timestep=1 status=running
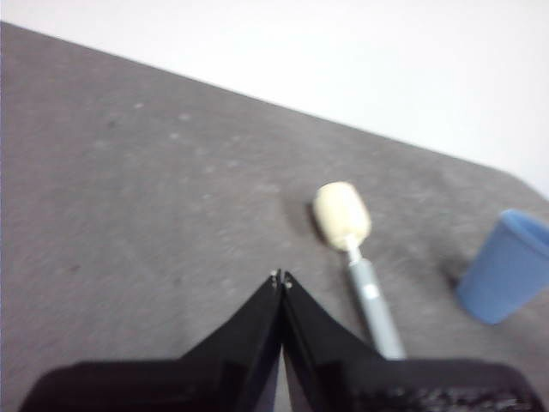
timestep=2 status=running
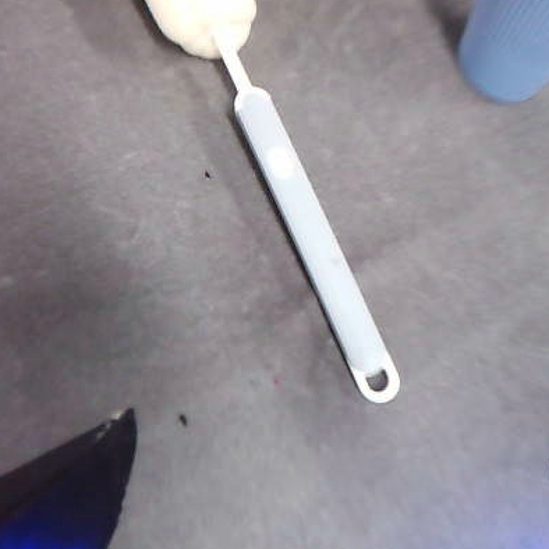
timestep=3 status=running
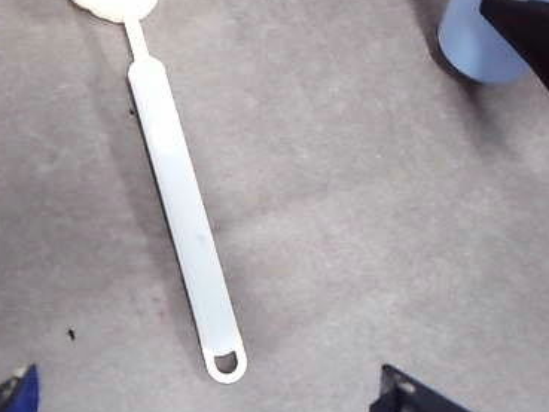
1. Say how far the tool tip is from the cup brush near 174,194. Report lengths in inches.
8.1 in
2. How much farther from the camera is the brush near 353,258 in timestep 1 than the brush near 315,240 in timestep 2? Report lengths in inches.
4.1 in
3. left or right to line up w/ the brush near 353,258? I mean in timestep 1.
right
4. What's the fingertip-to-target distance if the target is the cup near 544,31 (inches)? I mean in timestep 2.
10.6 in
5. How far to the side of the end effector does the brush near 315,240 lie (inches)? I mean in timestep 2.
0.7 in left
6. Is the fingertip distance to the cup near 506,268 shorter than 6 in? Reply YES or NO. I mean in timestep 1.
NO
